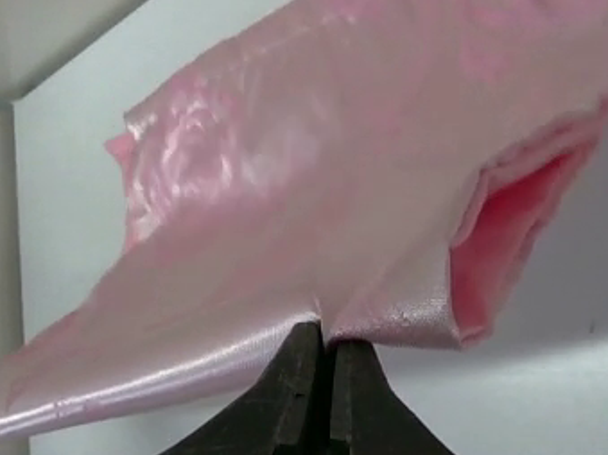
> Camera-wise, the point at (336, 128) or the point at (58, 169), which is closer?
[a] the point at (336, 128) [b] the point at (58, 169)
a
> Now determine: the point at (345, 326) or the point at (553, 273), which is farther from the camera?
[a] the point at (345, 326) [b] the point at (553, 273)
b
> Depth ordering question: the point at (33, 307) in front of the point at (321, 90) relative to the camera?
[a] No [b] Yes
a
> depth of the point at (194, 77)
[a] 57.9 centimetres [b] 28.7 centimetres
a
